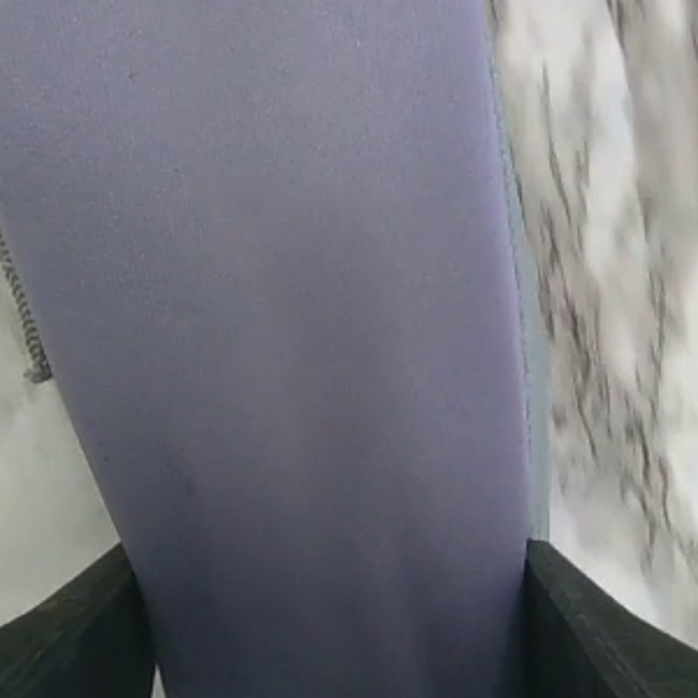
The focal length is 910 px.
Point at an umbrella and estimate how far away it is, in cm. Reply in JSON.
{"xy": [293, 346], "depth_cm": 10.9}
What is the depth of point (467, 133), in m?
0.109
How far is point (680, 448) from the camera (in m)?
0.194
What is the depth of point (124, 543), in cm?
12.4
